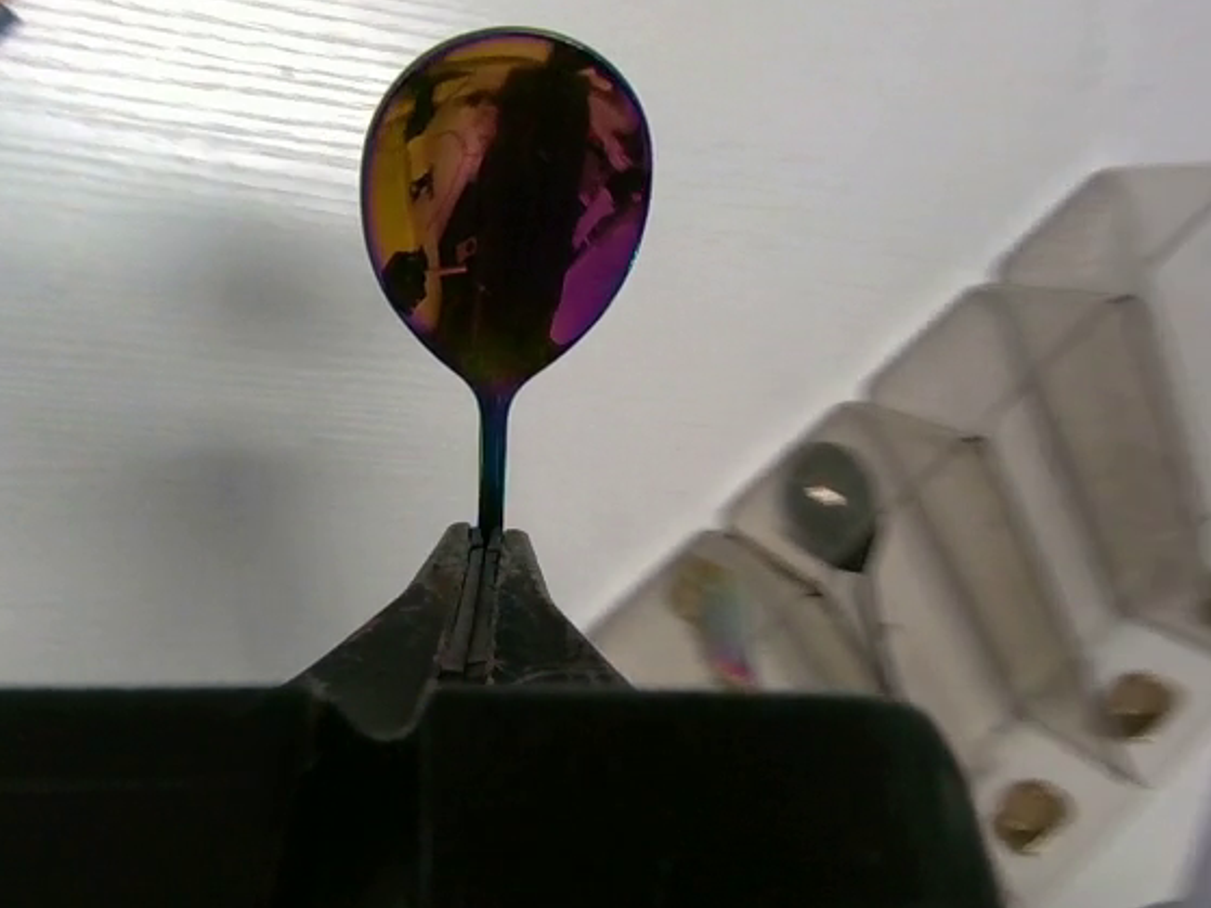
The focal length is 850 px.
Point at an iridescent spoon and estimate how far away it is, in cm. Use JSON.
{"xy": [510, 148], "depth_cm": 10.6}
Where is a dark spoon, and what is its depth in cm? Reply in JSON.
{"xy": [828, 490], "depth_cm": 35.7}
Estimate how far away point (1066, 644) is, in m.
0.45
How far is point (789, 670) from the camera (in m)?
0.38
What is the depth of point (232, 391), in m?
0.26
